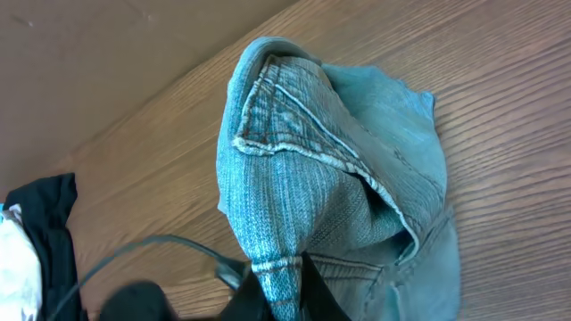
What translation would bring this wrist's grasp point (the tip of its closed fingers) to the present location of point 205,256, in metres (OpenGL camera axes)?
(-0.128, -0.127, -0.386)

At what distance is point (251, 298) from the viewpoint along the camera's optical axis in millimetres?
62

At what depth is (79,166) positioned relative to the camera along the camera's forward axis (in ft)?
2.219

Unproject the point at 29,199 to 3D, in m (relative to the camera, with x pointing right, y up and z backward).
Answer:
(-0.592, -0.094, -0.670)

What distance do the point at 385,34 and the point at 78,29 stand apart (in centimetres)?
44.1

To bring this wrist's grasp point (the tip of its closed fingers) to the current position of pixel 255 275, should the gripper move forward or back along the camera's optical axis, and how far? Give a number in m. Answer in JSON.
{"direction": "back", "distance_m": 0.023}

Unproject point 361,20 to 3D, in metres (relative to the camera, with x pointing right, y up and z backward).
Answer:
(0.119, 0.208, -0.433)

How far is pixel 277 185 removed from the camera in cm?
8.8

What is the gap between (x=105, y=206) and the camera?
2.008ft

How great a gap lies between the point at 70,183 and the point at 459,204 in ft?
2.541

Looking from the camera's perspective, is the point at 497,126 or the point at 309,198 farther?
the point at 497,126

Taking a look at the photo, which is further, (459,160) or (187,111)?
(187,111)

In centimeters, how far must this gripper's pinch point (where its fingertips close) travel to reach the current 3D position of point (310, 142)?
4.5

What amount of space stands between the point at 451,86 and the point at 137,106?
585 millimetres

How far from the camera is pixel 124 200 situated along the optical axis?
1.933 ft

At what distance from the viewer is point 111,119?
633mm

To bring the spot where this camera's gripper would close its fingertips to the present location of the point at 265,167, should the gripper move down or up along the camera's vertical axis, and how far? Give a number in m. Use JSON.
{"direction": "up", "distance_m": 0.032}

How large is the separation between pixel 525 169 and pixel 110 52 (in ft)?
1.967

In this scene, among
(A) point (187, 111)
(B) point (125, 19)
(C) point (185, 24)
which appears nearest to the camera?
(B) point (125, 19)

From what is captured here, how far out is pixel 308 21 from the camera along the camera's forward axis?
1.552ft

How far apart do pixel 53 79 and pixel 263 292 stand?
58.1 centimetres

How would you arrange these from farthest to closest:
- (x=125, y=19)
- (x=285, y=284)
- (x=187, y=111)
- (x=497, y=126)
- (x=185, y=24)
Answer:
1. (x=187, y=111)
2. (x=185, y=24)
3. (x=125, y=19)
4. (x=497, y=126)
5. (x=285, y=284)

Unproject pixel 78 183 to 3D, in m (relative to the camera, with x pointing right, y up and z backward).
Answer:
(-0.477, -0.056, -0.668)

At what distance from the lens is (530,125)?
1.062 ft

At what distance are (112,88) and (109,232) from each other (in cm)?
29.1

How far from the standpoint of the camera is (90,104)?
0.564 meters
